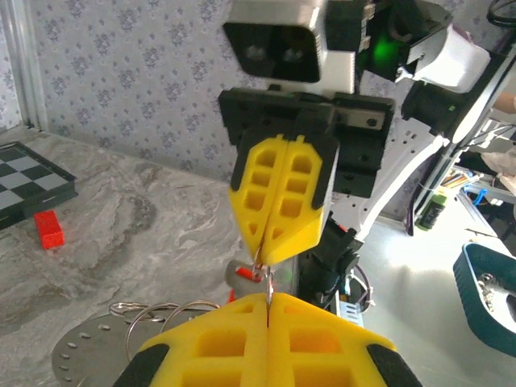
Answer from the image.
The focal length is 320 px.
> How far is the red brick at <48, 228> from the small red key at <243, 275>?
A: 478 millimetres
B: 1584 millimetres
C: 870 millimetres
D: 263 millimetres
A
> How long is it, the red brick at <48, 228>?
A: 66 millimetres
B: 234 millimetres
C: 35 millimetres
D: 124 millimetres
A
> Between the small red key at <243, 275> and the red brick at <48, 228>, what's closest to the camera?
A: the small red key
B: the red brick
A
